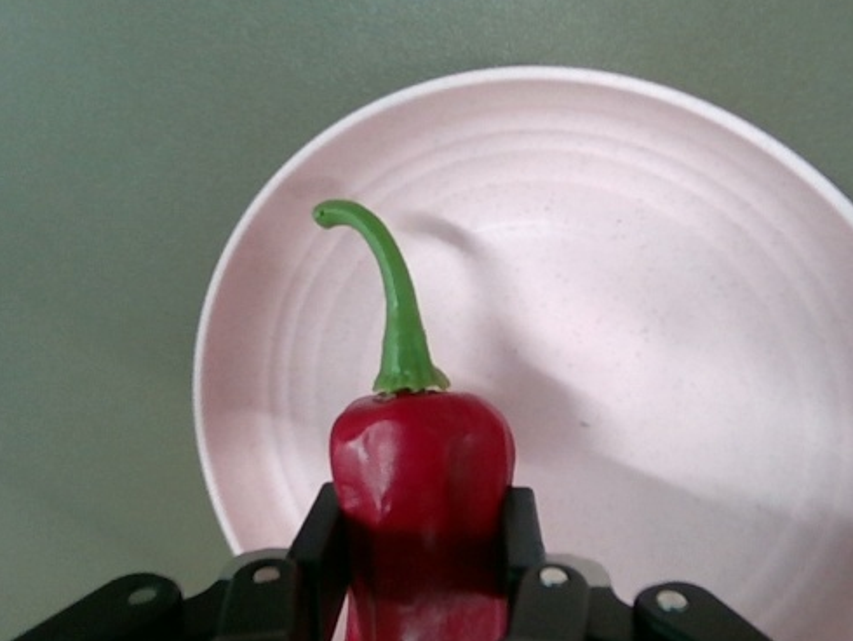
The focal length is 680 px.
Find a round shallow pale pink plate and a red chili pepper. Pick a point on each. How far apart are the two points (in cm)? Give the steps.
Round shallow pale pink plate: pixel (704, 349), depth ~ 17.7 cm
Red chili pepper: pixel (422, 453), depth ~ 14.0 cm
Difference across the image ~ 7.4 cm
Depth difference = 17.7 - 14.0 = 3.7 cm
Distance = sqrt(difference across the image**2 + depth difference**2) = sqrt(7.4**2 + 3.7**2) = 8.3 cm
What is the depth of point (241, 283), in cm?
18.9
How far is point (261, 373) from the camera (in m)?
0.204
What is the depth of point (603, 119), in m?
0.161
